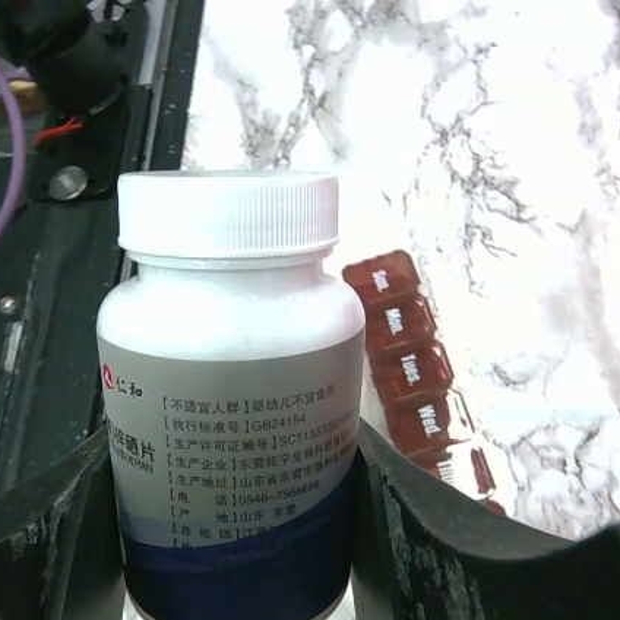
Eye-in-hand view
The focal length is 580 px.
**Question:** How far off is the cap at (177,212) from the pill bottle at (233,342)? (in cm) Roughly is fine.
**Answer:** 2

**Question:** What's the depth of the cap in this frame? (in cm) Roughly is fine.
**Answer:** 9

